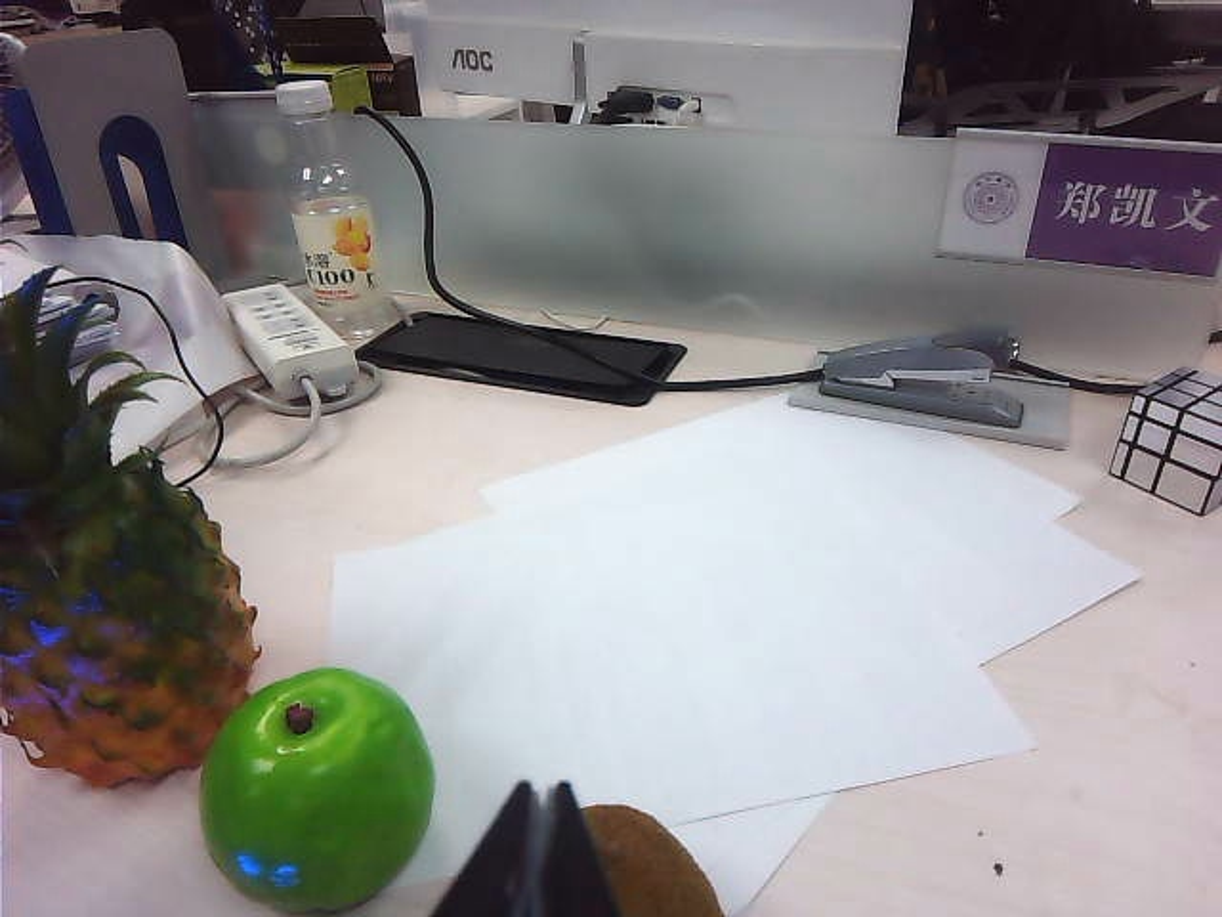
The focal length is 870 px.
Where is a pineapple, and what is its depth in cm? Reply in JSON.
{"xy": [105, 612], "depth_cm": 31.1}
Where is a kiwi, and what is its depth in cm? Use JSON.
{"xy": [659, 866], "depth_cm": 27.2}
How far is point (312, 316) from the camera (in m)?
0.68
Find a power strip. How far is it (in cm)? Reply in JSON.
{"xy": [289, 339], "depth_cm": 64.4}
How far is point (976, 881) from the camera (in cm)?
31.2
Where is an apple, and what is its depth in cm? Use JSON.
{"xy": [316, 788], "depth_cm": 28.2}
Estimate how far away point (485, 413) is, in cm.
62.9
